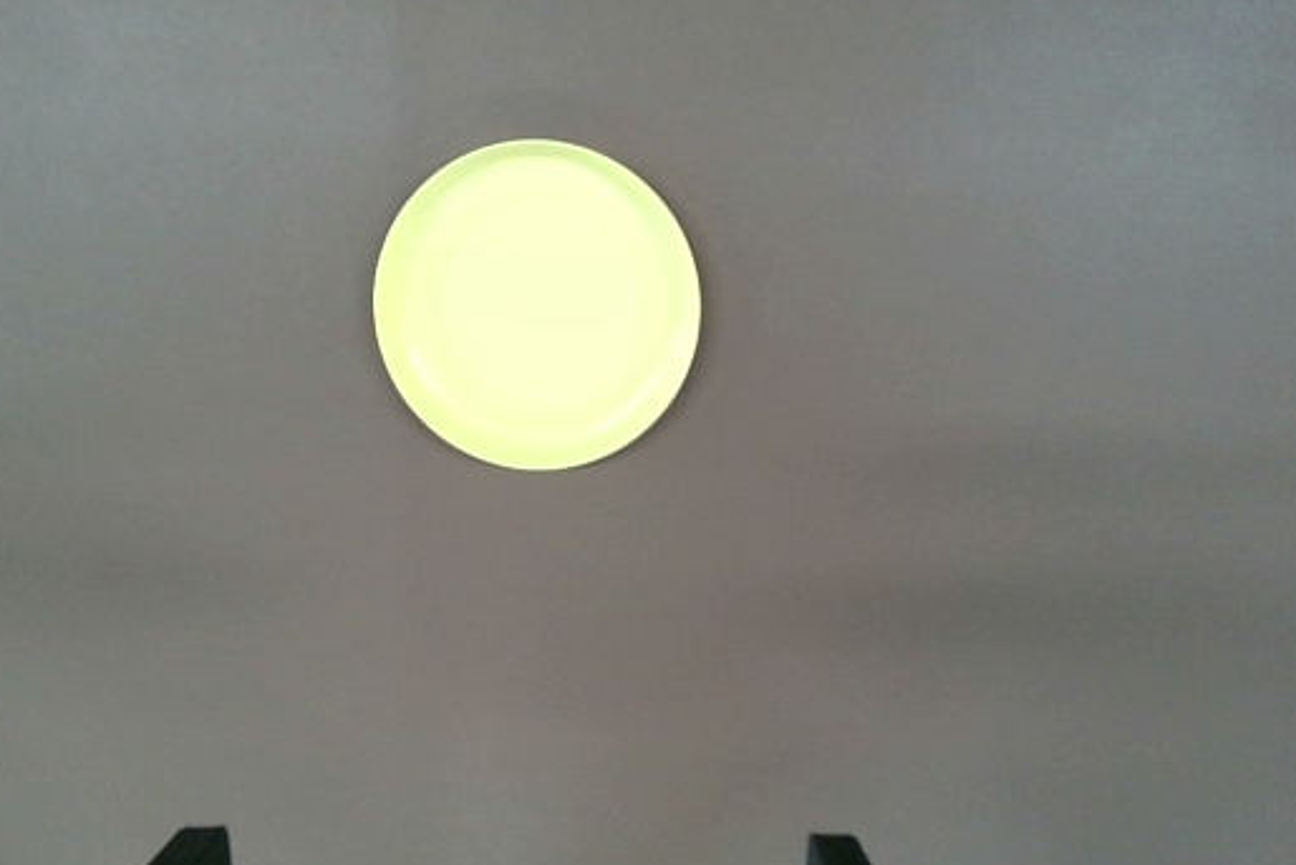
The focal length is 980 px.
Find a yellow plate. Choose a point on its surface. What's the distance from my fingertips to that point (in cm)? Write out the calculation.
Where the fingertips would meet: at (529, 858), depth ~ 16.4 cm
Yellow plate: at (533, 273), depth ~ 56.1 cm
Ahead = object depth - fingertip depth = 56.1 - 16.4 = 39.7 cm
Right of the fingertips ~ -2.4 cm
Down from the fingertips ~ -19.2 cm
Straight-line distance = sqrt(ahead**2 + right**2 + down**2) = sqrt(39.7**2 + (-2.4)**2 + (-19.2)**2) = 44.2 cm
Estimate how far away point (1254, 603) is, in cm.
61.3
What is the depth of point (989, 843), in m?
0.668
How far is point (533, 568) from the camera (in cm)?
61.6
